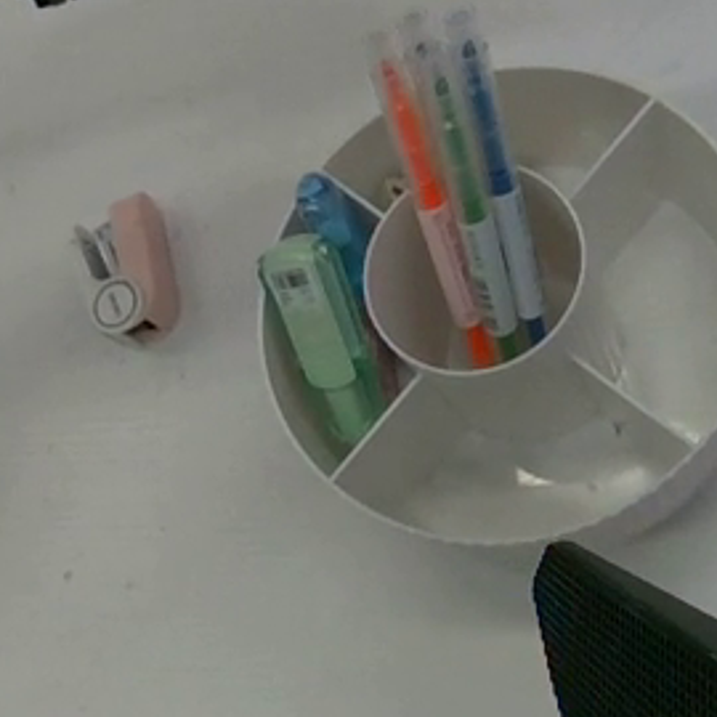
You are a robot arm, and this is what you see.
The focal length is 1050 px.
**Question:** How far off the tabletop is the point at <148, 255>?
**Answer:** about 22 mm

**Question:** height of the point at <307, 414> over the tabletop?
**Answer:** about 80 mm

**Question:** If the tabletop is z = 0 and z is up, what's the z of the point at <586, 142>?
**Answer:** about 63 mm

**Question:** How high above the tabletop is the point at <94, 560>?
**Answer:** about 0 mm

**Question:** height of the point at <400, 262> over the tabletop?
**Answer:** about 105 mm

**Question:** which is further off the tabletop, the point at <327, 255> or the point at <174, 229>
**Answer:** the point at <327, 255>

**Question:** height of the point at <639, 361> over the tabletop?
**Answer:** about 39 mm

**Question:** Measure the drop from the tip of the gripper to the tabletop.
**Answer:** about 254 mm

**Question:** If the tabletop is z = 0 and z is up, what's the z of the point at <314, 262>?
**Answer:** about 107 mm

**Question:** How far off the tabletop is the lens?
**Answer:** about 389 mm

